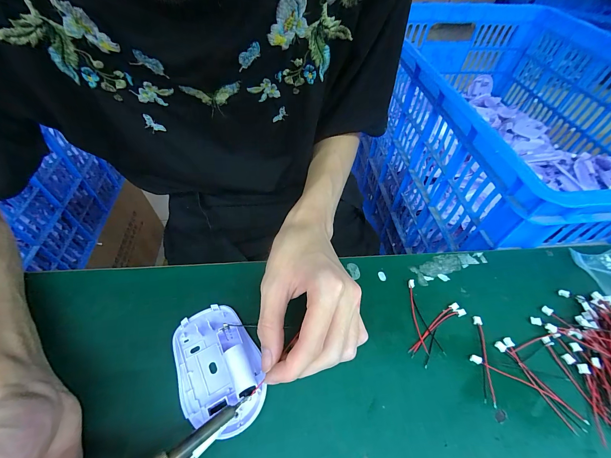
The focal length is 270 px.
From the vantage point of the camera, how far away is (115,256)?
83.1 centimetres

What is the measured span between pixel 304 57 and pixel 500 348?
31.1cm

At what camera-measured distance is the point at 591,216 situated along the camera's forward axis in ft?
0.906

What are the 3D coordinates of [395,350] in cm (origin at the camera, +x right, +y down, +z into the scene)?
(7.7, 10.4, 22.7)

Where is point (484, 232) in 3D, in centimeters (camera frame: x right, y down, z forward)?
(22.3, 0.4, 33.3)

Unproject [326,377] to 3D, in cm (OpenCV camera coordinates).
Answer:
(1.6, 11.8, 21.2)

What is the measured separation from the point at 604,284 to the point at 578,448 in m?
0.162

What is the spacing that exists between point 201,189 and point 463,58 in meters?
0.784

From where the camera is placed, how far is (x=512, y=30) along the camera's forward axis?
2.239 feet

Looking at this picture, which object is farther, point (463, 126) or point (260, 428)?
point (463, 126)

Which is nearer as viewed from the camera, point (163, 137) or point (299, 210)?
point (299, 210)

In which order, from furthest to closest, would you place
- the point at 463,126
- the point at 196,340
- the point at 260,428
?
1. the point at 463,126
2. the point at 196,340
3. the point at 260,428

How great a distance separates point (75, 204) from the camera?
603 mm

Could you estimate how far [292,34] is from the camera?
23.2 centimetres

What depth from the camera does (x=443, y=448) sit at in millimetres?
188

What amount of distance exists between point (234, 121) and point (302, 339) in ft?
0.790

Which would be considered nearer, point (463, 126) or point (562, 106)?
point (463, 126)

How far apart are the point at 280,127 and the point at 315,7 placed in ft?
0.395

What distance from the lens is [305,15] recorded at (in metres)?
0.223

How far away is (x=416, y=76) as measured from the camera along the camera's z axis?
0.455m

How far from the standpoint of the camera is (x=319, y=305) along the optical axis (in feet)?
0.596

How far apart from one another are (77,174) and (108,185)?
0.110m

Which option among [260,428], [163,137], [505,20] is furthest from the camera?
[505,20]
